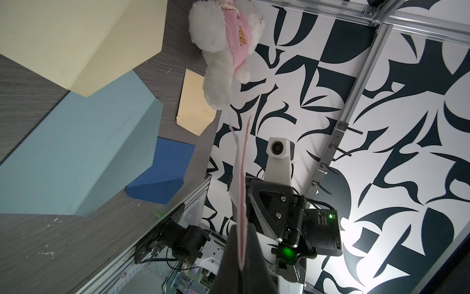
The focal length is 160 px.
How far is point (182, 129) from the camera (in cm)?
44.9
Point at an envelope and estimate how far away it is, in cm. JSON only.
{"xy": [196, 114], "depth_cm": 48.1}
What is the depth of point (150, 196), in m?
0.394
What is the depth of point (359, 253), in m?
0.676
